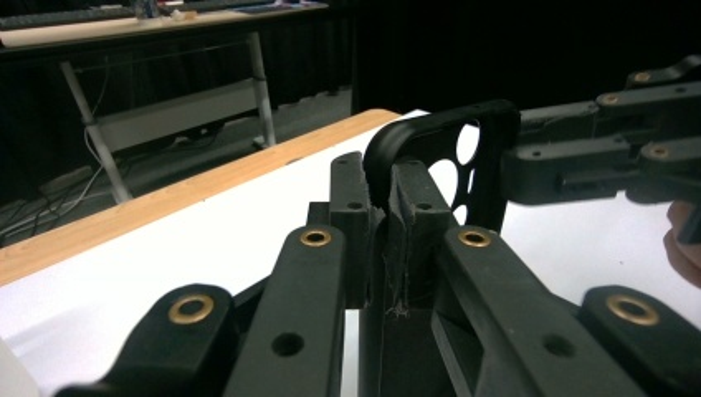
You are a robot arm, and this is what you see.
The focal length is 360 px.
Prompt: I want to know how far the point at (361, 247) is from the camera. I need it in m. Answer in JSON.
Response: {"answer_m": 0.087}

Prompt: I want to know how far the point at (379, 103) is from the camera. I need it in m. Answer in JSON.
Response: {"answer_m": 1.561}

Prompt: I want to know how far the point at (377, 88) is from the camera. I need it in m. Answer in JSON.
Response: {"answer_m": 1.525}

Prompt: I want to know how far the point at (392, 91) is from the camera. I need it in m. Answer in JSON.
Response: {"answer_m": 1.506}

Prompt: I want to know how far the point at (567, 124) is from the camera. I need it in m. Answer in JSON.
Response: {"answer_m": 0.149}

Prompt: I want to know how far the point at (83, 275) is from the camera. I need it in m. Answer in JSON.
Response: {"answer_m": 0.319}

